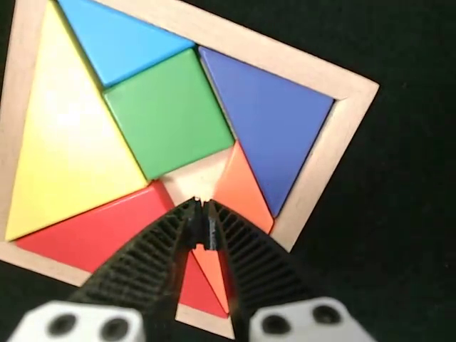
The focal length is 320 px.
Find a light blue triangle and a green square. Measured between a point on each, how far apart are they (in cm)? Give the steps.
Light blue triangle: at (122, 45), depth ≈ 11.2 cm
Green square: at (167, 112), depth ≈ 11.8 cm
Offset across the image ≈ 2.6 cm
Depth offset = 11.8 - 11.2 = 0.6 cm
Distance = sqrt(offset across the image^2 + depth offset^2) = sqrt(2.6^2 + 0.6^2) = 2.7 cm
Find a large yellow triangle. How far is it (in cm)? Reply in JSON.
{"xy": [76, 167], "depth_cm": 12.6}
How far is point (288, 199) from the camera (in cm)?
12.7
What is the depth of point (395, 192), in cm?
12.5
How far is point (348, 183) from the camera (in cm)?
12.5
